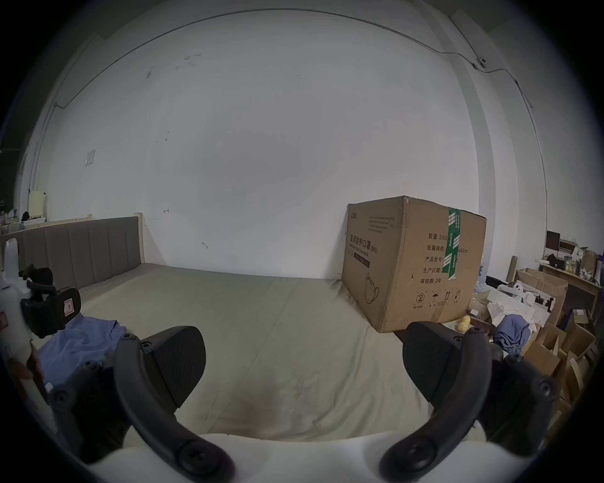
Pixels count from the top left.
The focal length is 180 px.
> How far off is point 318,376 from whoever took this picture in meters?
About 0.374 m.
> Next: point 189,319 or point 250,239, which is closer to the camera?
Point 189,319.
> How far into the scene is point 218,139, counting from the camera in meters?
About 0.979 m.
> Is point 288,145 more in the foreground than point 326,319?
No.
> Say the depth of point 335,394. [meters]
About 0.314 m.
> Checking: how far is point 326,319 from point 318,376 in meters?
About 0.292 m.
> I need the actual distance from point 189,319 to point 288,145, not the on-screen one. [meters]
About 1.068 m.
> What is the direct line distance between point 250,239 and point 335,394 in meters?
About 0.955 m.
